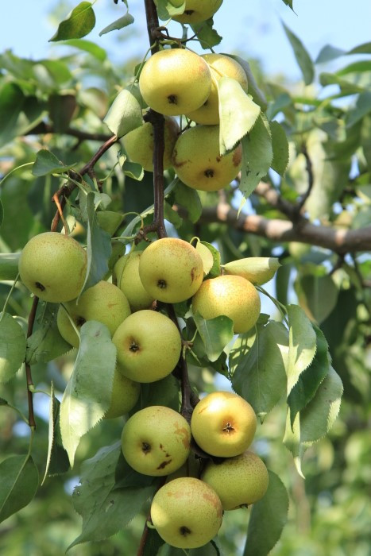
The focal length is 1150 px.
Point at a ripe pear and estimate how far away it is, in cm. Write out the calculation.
Location: (93, 309)
Opposite edges: (58, 326), (125, 295)
Span in pixels = sqrt((125 - 58)**2 + (326 - 295)**2) = 74 px
Real span ~ 5.9 cm
Distance = focal length * real span / span in pixels = 1150 * 5.9 / 74 = 91.7 cm
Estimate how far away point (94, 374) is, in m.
0.86
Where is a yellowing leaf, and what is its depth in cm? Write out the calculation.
Location: (234, 113)
Opposite edges: (230, 150), (234, 79)
Span in pixels = sqrt((234 - 230)**2 + (150 - 79)**2) = 71 px
Real span ~ 5.6 cm
Distance = focal length * real span / span in pixels = 1150 * 5.6 / 71 = 90.7 cm
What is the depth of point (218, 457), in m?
0.90
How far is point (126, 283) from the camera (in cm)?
95.2
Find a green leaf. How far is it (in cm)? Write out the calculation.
Location: (87, 386)
Opposite edges: (71, 465), (103, 324)
Span in pixels = sqrt((103 - 71)**2 + (465 - 324)**2) = 145 px
Real span ~ 10.8 cm
Distance = focal length * real span / span in pixels = 1150 * 10.8 / 145 = 85.7 cm
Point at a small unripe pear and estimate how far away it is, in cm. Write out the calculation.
Location: (53, 267)
Opposite edges: (36, 235), (70, 299)
Span in pixels = sqrt((70 - 36)**2 + (299 - 235)**2) = 72 px
Real span ~ 5.7 cm
Distance = focal length * real span / span in pixels = 1150 * 5.7 / 72 = 91.0 cm
